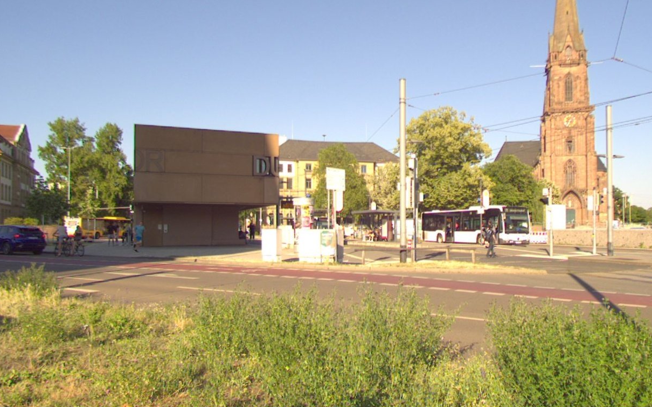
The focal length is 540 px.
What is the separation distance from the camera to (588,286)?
514 inches

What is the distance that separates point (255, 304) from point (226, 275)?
21.2 ft

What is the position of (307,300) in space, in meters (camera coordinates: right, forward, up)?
(-0.36, 11.08, -1.94)

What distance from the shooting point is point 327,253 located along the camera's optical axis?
18.8 m

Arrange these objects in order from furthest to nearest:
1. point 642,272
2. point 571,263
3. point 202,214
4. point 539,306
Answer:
point 202,214, point 571,263, point 642,272, point 539,306

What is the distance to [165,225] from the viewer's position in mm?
37887

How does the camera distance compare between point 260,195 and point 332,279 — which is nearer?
point 332,279

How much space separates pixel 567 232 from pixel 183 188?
102 feet

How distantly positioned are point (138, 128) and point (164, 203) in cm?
478

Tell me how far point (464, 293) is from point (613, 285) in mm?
4715

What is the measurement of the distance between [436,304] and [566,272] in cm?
1006

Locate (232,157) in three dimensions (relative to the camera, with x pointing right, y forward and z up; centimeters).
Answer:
(-612, 3607, 294)

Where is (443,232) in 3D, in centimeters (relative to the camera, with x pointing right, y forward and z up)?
(980, 4401, -237)

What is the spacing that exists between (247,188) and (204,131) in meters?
4.48

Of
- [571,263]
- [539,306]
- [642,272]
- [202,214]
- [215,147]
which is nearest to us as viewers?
[539,306]

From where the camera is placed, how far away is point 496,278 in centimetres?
1527

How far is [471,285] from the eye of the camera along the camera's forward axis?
44.8 feet

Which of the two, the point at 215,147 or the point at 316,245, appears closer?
the point at 316,245

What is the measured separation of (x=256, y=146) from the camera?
1440 inches

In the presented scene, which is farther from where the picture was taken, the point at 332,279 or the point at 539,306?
the point at 332,279

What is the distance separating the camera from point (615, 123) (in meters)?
24.8

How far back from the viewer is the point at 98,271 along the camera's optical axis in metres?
19.8

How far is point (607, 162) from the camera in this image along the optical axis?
2493 centimetres
